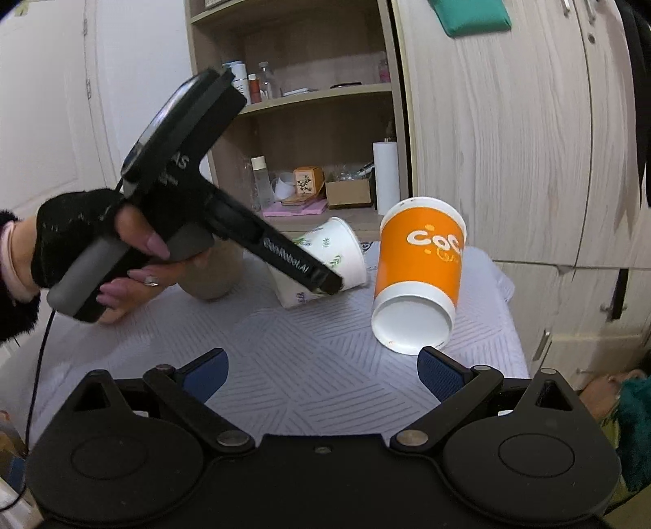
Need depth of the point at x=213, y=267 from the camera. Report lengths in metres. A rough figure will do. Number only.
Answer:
0.30
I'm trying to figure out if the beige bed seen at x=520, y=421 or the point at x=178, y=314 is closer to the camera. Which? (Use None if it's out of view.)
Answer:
None
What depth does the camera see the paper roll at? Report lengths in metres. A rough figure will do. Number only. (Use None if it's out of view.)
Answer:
0.68
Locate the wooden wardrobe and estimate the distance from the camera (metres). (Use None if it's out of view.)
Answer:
x=509, y=134, 0.44 m
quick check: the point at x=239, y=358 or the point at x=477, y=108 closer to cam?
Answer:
point at x=239, y=358
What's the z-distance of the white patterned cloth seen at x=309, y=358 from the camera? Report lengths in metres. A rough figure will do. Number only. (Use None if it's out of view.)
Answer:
0.23
